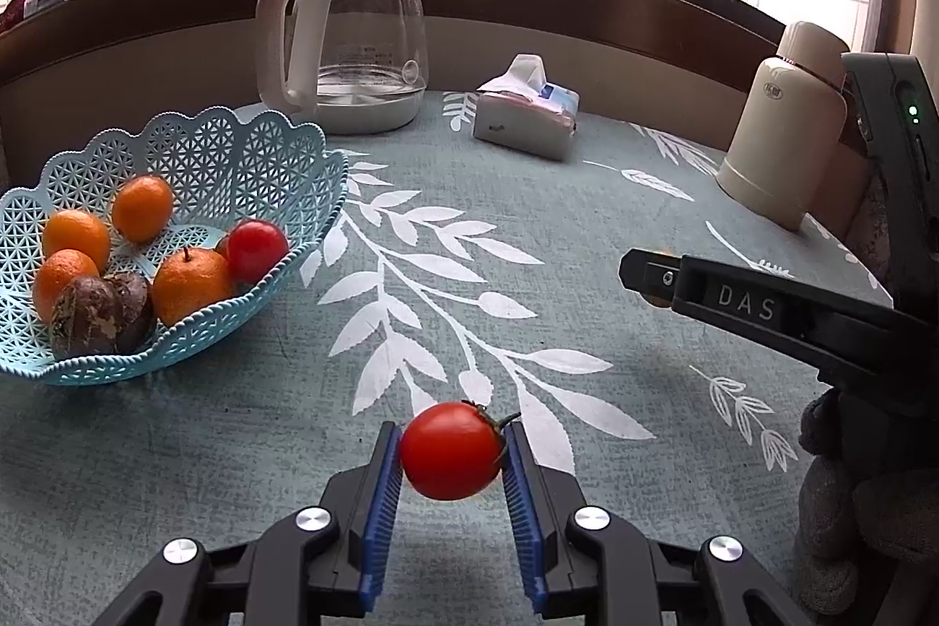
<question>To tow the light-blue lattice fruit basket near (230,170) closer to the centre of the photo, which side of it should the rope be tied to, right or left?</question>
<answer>Right</answer>
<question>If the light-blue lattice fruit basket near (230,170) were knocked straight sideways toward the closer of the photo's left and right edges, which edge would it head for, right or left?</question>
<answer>Left</answer>
